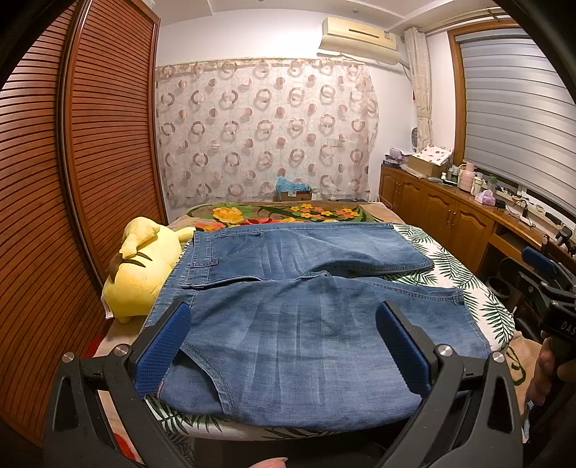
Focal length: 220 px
**Roughly how much farther back than the wooden cabinet seen at (x=439, y=208) is point (x=279, y=174)?
A: 1.6 feet B: 2.4 feet**
B: 2.4 feet

**Looking at this photo, what's the depth of the patterned curtain seen at (x=266, y=133)?
A: 6.4 feet B: 3.0 feet**
A: 6.4 feet

**Looking at this photo, what's the depth of the bed seen at (x=468, y=273)?
A: 2.0 feet B: 1.3 feet C: 3.1 feet**
B: 1.3 feet

**For my depth test, please say which of the denim pants seen at (x=288, y=288) and the floral blanket seen at (x=288, y=212) is the farther object.
A: the floral blanket B: the denim pants**
A: the floral blanket

**What distance separates the yellow plush toy seen at (x=140, y=270) from the camera?
A: 0.3 feet B: 1.7 feet C: 0.8 feet D: 0.2 feet**
B: 1.7 feet

**nearer the camera? point (x=370, y=174) or point (x=164, y=390)
A: point (x=370, y=174) B: point (x=164, y=390)**
B: point (x=164, y=390)

